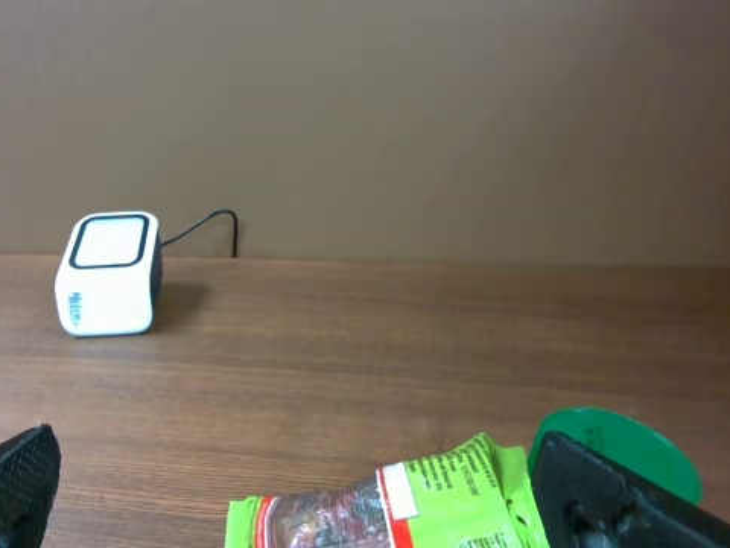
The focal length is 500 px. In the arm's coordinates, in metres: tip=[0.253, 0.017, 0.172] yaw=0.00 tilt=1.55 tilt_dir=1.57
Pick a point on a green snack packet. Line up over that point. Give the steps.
Green snack packet: pixel (450, 500)
Going straight down, the gripper lands: below the picture
Error right in the picture ≈ 0.070 m
Error up in the picture ≈ 0.091 m
Picture right, in the arm's axes = (cos(yaw), sin(yaw)) = (cos(0.00), sin(0.00)) = (1.000, 0.000)
Picture up, in the arm's axes = (-sin(yaw), cos(yaw)) = (0.000, 1.000)
Move = error right * picture right + error up * picture up = 0.070 * (1.000, 0.000) + 0.091 * (0.000, 1.000) = (0.070, 0.091) m
New position = tip + move = (0.253, 0.017) + (0.070, 0.091) = (0.323, 0.108) m
Length of the move = sqrt(0.070^2 + 0.091^2) = 0.115 m
Lined up to begin with (within 0.02 m)? 0.115 >= 0.02, so no
